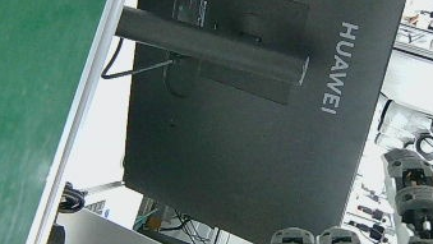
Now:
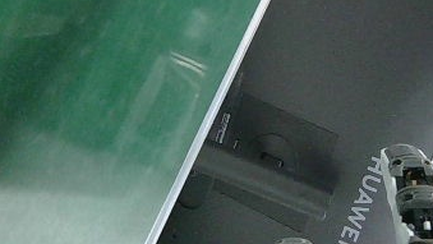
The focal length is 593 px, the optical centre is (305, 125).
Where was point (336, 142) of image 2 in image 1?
[308, 13]
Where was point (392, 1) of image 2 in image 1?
out of view
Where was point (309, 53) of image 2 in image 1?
out of view
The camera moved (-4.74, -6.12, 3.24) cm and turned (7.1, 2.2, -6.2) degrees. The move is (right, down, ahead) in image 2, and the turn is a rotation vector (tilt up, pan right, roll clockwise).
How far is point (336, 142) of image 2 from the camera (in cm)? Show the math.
Match in image 1: (308, 13)
Lens distortion: small
Without the rotation = (308, 13) rotated by (-7.1, -2.2, 6.2) degrees = (293, 87)
Shift in y = 87 − 142 = -55 px
Pixels from centre = 87 − 125 = -38 px
Depth = (focal length × move down − pixels from centre × move ahead) ÷ shift = (593 × (-6.12) − (-38) × 3.24) ÷ (-55) = (-3629.16 − (-123.12)) ÷ (-55) = -3506.04 ÷ (-55) = 63.7 cm
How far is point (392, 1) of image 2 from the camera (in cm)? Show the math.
Match in image 1: out of view, so can't triangulate
Depth by eye ≈ 61.3 cm
